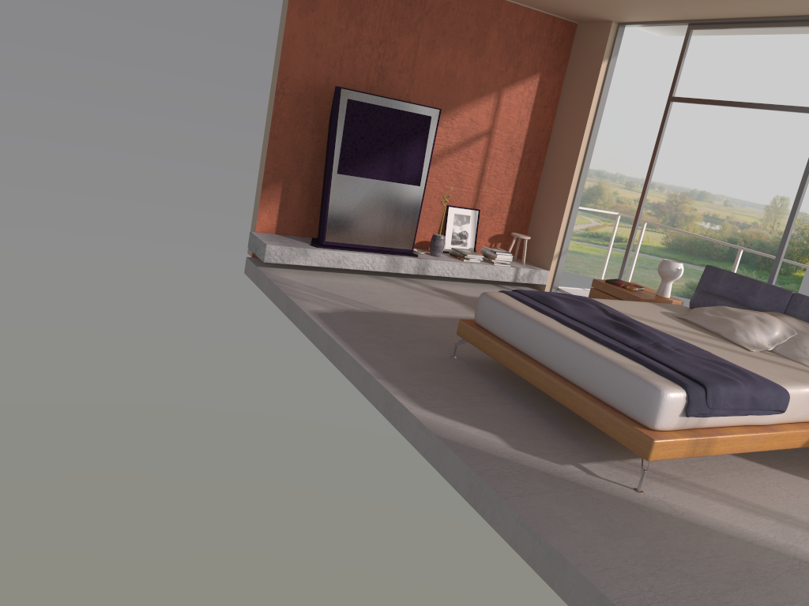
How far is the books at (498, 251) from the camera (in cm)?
828.3
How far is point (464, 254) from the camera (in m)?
8.11
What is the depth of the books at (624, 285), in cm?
664.8
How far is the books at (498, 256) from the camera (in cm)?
829.4
